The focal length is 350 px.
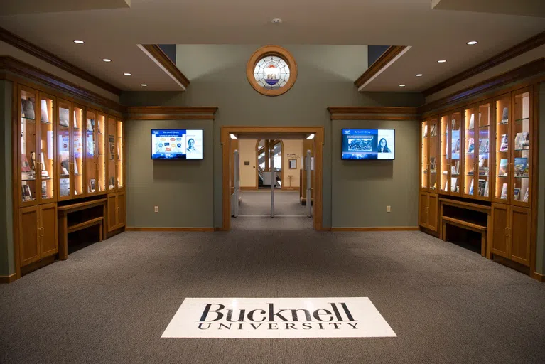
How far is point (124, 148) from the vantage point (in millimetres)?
7301

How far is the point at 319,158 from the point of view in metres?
7.44

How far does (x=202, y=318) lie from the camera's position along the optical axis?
3090 mm

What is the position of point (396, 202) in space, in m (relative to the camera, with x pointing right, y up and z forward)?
(2.62, -0.44, 7.44)

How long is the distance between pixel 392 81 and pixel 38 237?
6.22 m

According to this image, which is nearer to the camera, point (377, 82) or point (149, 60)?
point (149, 60)

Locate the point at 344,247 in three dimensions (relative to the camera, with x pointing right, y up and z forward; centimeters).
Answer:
(121, -110, 586)

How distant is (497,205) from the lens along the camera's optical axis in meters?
4.95

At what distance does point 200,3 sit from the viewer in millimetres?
3428

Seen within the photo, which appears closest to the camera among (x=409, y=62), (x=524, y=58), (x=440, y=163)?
(x=524, y=58)

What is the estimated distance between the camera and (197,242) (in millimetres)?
6266

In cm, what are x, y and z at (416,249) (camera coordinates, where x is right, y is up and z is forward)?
(235, -111, 572)

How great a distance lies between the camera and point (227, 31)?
4195mm

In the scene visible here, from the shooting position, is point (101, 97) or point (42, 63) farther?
point (101, 97)

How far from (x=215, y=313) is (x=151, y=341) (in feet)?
2.14

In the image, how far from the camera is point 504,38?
169 inches

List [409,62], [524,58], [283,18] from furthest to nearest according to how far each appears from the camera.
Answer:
[409,62], [524,58], [283,18]

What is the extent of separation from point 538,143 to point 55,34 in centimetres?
590

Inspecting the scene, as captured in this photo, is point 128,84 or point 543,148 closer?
point 543,148

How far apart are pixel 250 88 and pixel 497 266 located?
5415mm

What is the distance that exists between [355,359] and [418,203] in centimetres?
564

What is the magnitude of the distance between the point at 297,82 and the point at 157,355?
242 inches

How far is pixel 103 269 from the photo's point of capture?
4.62 meters
